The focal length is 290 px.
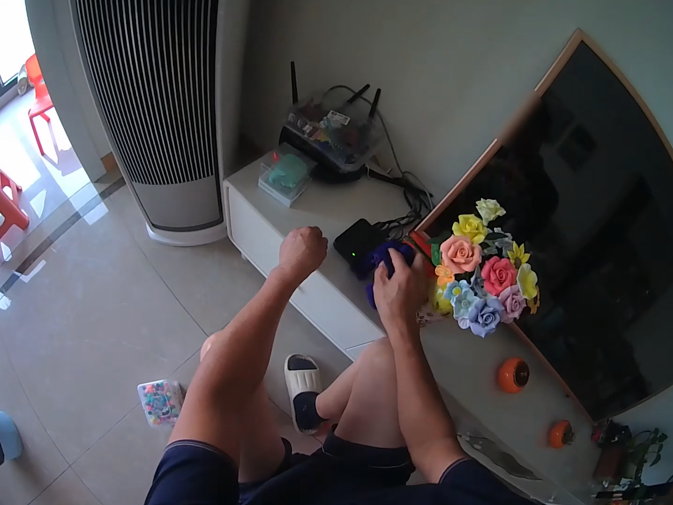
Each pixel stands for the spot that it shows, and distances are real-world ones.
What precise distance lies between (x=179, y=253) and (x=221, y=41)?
0.73 meters

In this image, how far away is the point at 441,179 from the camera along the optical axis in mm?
675

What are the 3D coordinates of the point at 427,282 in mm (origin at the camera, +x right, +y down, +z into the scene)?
(159, 53, 484)

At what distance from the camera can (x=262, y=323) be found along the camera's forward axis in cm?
38.6

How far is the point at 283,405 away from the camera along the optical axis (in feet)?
2.63

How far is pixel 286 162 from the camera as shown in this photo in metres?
0.57

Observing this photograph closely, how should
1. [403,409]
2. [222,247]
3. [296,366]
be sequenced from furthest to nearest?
[222,247]
[296,366]
[403,409]

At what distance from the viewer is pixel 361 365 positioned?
0.53m

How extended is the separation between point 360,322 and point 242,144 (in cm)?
64.4

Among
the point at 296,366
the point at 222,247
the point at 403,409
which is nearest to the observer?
the point at 403,409

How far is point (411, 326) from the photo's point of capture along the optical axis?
43.3 cm

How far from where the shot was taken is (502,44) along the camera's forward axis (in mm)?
404

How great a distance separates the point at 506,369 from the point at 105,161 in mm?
1578

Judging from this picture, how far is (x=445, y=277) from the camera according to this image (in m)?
0.39

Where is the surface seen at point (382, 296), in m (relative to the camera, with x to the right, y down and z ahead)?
(0.073, 0.070, 0.451)

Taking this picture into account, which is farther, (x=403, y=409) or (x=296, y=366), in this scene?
(x=296, y=366)

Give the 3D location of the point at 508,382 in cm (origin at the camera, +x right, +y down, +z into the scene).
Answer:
(41.2, 31.4, 54.8)

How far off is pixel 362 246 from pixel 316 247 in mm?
144

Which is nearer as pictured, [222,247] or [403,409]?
[403,409]

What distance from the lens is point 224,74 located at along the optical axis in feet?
1.48

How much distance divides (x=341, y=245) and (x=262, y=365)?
12.35 inches

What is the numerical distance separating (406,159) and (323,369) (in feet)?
2.15
